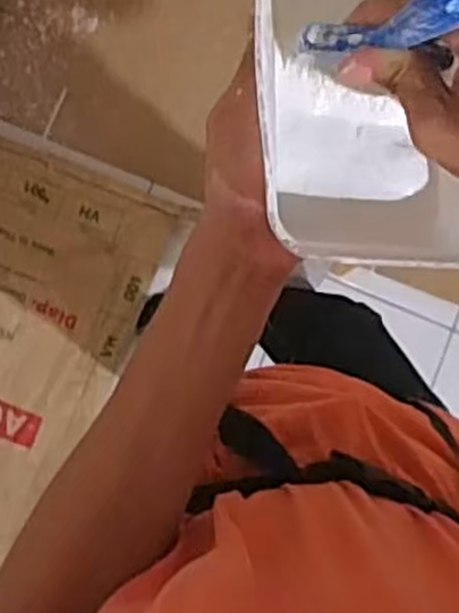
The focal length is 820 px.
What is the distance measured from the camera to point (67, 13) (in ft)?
4.489

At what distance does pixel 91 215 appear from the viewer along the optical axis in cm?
138.4

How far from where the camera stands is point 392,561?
397mm

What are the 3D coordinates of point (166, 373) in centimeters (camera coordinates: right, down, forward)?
(-3.3, 3.2, 43.2)

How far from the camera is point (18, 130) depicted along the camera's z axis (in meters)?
1.373

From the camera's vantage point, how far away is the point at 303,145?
1.393 ft

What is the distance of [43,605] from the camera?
41.4 cm

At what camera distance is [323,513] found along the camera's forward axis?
443mm

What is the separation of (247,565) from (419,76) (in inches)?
8.93

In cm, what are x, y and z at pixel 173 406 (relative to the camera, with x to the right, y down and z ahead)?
(-2.9, 4.9, 43.5)

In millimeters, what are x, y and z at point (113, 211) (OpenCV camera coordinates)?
(-199, -167, 1383)

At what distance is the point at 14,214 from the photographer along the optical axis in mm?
1380

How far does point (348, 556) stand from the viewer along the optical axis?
0.399 m
